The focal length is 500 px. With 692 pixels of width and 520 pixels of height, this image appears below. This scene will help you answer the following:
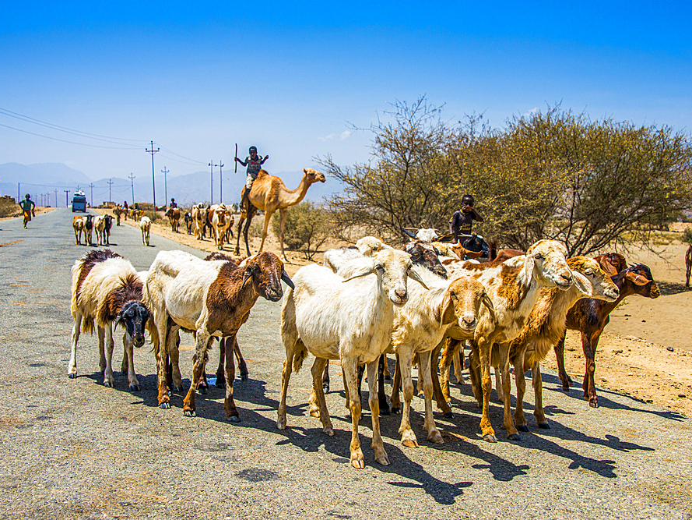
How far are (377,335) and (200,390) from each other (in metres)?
3.16

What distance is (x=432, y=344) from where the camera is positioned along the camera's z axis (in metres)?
5.65

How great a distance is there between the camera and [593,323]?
24.4 feet

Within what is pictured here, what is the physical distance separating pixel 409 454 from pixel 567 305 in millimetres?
2703

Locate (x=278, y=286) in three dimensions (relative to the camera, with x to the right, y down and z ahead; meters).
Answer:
(-0.76, 0.30, 5.68)

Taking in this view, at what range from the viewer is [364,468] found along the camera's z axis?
15.4 feet

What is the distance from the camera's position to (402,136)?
792 inches

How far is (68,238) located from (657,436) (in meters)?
28.4

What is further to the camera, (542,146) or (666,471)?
(542,146)

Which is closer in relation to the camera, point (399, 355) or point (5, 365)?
point (399, 355)

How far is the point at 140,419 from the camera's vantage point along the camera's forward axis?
18.2 feet

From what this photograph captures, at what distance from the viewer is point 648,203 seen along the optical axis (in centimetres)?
1825

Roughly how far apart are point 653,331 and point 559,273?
1025cm

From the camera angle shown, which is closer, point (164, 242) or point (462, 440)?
point (462, 440)

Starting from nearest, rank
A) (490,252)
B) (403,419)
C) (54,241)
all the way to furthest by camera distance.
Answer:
(403,419), (490,252), (54,241)

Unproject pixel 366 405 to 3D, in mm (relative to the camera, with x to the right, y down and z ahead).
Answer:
(280, 1994, 6839)

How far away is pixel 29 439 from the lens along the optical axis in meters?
4.82

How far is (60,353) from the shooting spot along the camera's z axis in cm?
780

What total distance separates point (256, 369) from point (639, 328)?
37.5 ft

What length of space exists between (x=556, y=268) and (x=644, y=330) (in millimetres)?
10271

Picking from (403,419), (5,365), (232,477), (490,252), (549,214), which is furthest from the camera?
(549,214)

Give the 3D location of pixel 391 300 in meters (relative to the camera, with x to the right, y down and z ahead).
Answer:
(0.42, 0.38, 4.62)

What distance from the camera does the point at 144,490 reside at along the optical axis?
4.02 m
